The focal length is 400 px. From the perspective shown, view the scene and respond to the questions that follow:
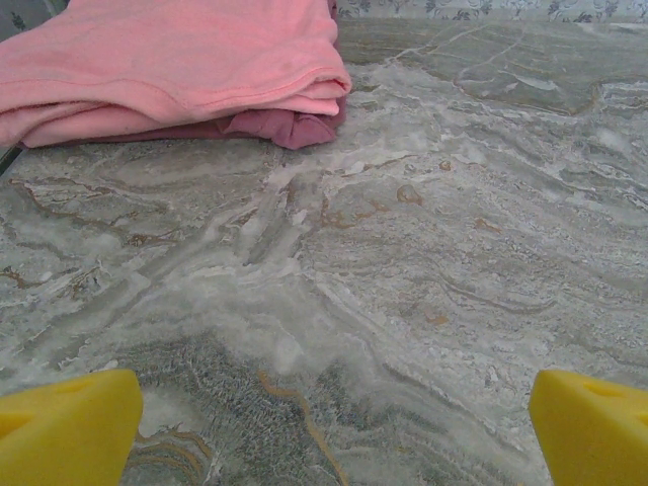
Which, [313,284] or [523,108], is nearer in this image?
[313,284]

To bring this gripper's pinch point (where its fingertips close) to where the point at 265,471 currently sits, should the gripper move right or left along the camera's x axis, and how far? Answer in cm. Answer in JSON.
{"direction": "left", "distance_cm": 2.3}

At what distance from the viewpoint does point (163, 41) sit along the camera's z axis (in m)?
0.245

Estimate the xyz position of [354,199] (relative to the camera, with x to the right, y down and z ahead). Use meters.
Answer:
(0.014, -0.024, 0.216)

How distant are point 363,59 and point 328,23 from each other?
0.215 ft

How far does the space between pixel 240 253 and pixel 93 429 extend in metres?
0.121

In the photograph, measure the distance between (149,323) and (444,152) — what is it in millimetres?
186

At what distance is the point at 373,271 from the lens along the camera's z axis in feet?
0.614

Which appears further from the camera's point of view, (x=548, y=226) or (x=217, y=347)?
(x=548, y=226)

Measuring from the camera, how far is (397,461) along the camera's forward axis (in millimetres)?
138

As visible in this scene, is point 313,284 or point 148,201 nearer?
point 313,284

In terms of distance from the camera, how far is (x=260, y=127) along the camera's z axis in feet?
0.744

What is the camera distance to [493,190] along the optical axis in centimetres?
21.9

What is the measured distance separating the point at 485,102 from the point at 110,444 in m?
0.280

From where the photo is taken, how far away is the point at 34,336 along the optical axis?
0.169 m

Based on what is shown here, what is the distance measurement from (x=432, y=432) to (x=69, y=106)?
0.242 meters

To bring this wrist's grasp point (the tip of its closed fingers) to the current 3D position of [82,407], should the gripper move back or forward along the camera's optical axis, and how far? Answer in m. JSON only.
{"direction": "back", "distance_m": 0.019}

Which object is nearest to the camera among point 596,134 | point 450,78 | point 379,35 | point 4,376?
point 4,376

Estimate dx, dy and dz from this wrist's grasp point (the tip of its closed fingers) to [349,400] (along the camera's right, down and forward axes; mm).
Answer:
(7, 25, 58)

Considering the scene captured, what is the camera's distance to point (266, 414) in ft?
0.487

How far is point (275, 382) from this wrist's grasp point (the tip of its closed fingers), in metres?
0.070

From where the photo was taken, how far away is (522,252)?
0.193 m

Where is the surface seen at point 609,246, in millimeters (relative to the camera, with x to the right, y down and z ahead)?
(138, 1, 194)

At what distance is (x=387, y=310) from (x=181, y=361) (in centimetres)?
8.9

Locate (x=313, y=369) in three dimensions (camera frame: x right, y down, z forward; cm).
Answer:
(-0.6, 5.0, 15.9)

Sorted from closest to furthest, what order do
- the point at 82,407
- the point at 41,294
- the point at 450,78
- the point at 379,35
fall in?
the point at 82,407
the point at 41,294
the point at 450,78
the point at 379,35

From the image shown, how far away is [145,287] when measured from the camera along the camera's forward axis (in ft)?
0.602
